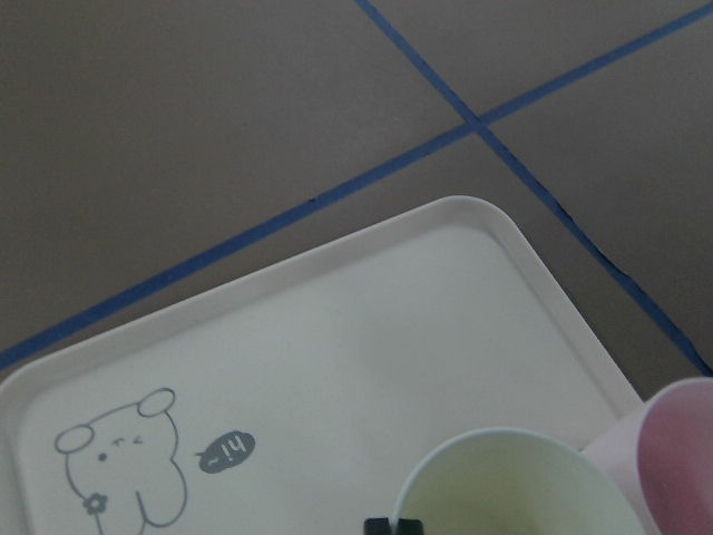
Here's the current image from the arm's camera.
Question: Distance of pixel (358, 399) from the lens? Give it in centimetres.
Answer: approximately 30.6 cm

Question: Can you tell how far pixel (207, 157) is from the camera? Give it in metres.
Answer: approximately 0.393 m

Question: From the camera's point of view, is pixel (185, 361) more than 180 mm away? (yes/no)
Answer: yes

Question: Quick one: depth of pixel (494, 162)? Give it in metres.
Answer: approximately 0.410 m

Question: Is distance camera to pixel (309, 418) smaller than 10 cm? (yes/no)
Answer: no

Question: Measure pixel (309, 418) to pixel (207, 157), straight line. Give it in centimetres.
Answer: approximately 21.3 cm

